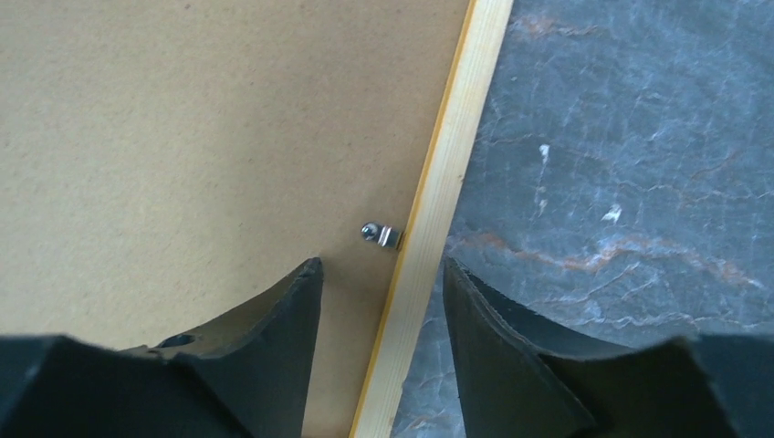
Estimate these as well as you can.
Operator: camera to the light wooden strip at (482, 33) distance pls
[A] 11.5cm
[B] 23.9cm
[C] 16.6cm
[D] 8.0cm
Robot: [C] 16.6cm
